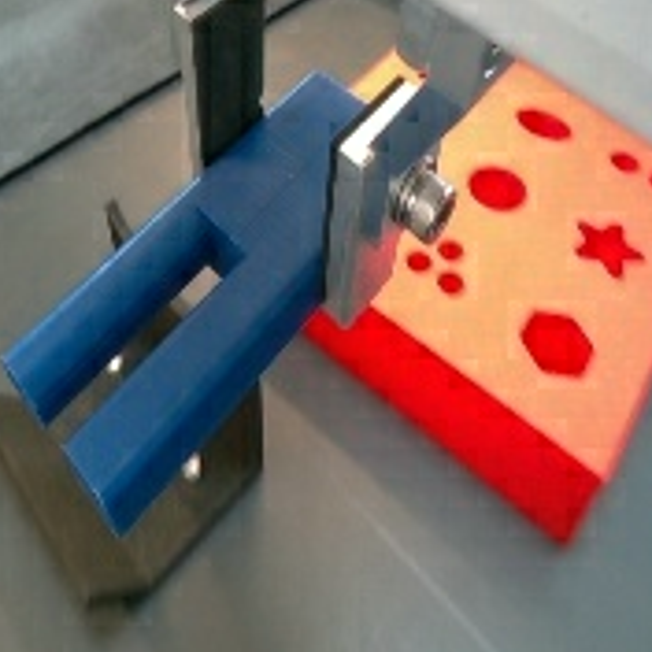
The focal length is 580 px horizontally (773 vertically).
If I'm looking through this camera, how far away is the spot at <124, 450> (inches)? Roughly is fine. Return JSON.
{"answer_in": 4}
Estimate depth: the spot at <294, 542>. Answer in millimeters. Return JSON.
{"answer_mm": 293}
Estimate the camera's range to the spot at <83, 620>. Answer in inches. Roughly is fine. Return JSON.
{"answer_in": 10}
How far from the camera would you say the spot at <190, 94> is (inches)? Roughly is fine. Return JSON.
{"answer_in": 6}
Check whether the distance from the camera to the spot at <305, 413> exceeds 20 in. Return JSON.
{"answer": false}
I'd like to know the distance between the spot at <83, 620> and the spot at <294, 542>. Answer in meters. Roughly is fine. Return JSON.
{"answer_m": 0.11}
